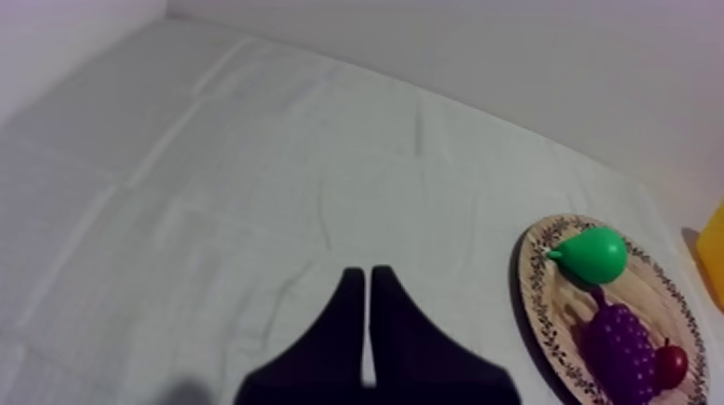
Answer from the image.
**Question:** Of pixel column 335, row 354 and pixel column 49, row 274, which sits deeper in the scene?
**Answer:** pixel column 49, row 274

**Question:** Which one is more in the foreground, pixel column 161, row 215 or pixel column 537, row 105?
**Answer:** pixel column 161, row 215

**Question:** Is pixel column 105, row 168 farther from the camera than pixel column 423, row 153? (Y/N)
**Answer:** N

**Question:** How far is pixel column 161, row 215 away from pixel column 156, row 56? (in centimetres) A rough figure will do.
**Answer:** 32

**Question:** What's the spatial distance between pixel column 423, row 153 and pixel column 537, row 105? (in centimetres) A rough figure will do.
**Answer:** 27

**Question:** Estimate the camera's range to pixel column 156, row 56. (in centimetres) A rough figure will do.
**Answer:** 53

**Question:** Now find how far pixel column 49, row 274 is from pixel column 105, row 168. (in centimetres) A rough figure will do.
**Answer:** 13

